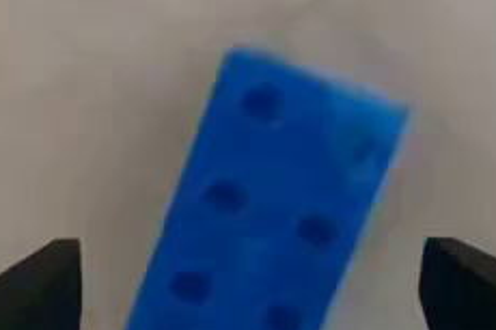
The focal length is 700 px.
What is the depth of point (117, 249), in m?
0.143
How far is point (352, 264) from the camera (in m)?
0.138
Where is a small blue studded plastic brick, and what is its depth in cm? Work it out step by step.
Pixel: (298, 134)
Edges: (168, 212), (339, 277)
Size in the image = sqrt((339 - 168)**2 + (277 - 212)**2) = 183 px
True size ~ 3.1 cm
Distance from the camera = focal length * true size / size in the image = 700 * 3.1 / 183 = 11.9 cm
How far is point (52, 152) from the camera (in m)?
0.142
